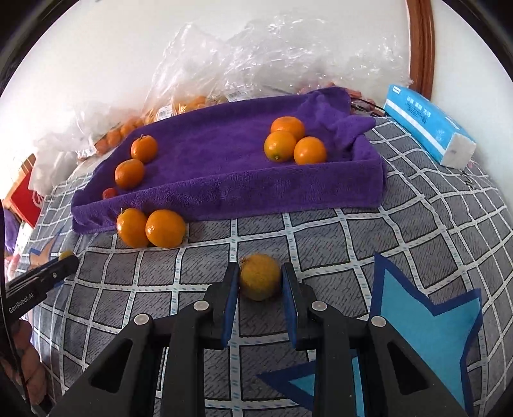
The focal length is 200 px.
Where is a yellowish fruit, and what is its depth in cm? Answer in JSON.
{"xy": [260, 272], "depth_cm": 10.7}
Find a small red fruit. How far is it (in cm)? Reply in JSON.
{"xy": [111, 191], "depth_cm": 18.1}
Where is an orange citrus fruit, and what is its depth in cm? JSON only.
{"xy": [164, 225], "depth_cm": 13.6}
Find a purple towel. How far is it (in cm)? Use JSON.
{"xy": [211, 170], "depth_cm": 20.6}
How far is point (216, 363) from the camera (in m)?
0.087
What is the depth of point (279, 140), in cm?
18.2
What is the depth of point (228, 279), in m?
0.097
